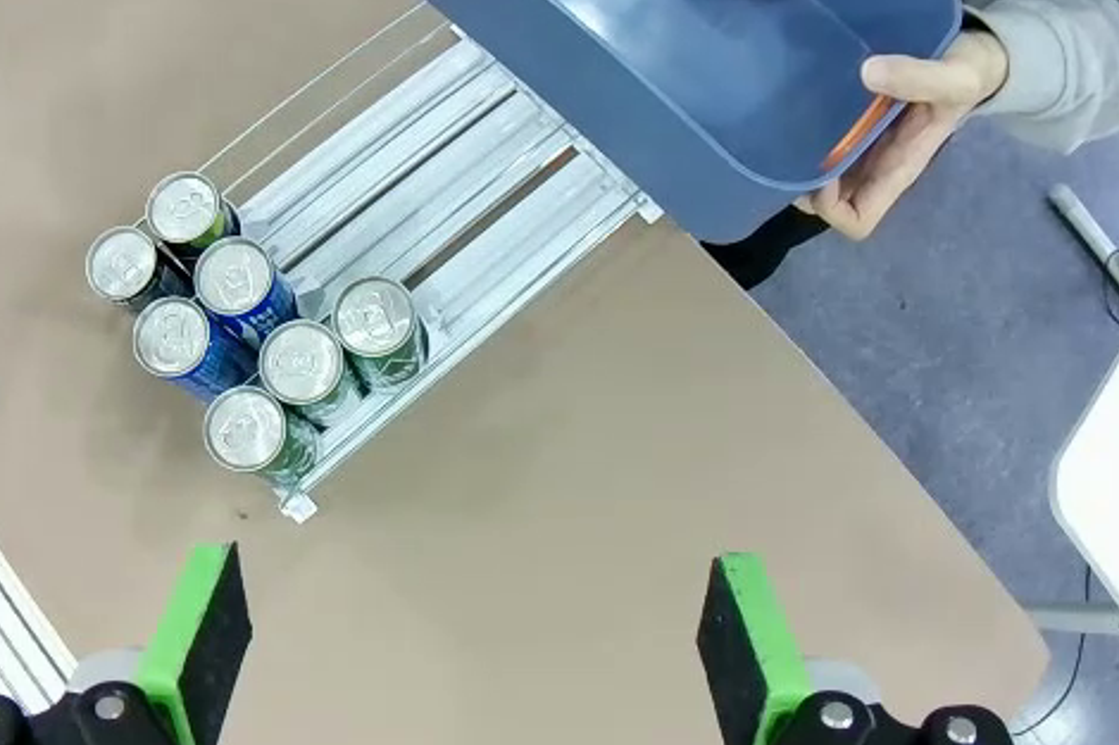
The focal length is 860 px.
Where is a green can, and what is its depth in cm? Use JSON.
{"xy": [379, 327], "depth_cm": 51.4}
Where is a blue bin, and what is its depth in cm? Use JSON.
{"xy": [724, 94], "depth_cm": 46.4}
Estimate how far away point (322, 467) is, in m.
0.625
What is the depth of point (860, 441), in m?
0.636
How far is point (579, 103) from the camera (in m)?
0.430
